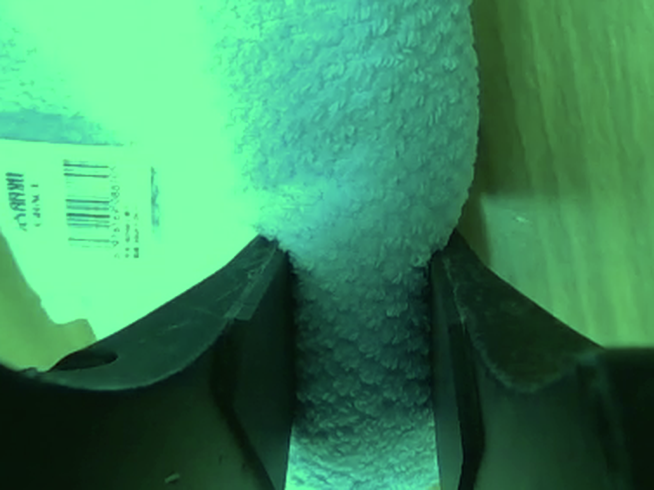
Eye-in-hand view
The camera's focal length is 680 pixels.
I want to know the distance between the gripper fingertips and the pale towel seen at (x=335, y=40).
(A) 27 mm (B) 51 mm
B
